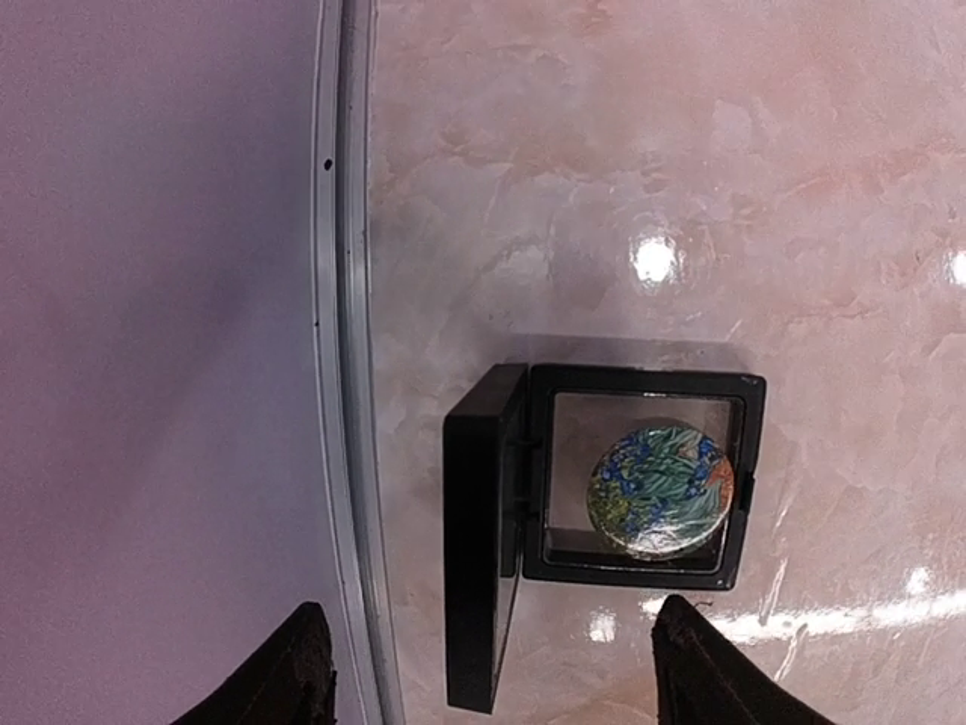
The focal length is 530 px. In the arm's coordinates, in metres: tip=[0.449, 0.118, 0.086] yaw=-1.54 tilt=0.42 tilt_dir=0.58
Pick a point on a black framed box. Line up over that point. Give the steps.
Black framed box: at (538, 535)
Spot straight below the gripper: (495, 617)
Offset right in the picture ~ -0.001 m
Offset up in the picture ~ -0.010 m (as if seen from straight overhead; perspective puts the point's pixel above the landing spot)
Picture right, in the arm's axes = (cos(yaw), sin(yaw)) = (cos(-1.54), sin(-1.54)) = (0.031, -1.000)
Picture up, in the arm's axes = (-sin(yaw), cos(yaw)) = (1.000, 0.031)
Move = offset right * picture right + offset up * picture up = -0.001 * (0.031, -1.000) + (-0.010) * (1.000, 0.031) = (-0.010, 0.001) m
Target = tip + move = (0.449, 0.118) + (-0.010, 0.001) = (0.439, 0.119) m
Length of the move = sqrt((-0.010)**2 + 0.001**2) = 0.010 m
Lined up before moving (within 0.02 m)? 0.010 < 0.02, so yes
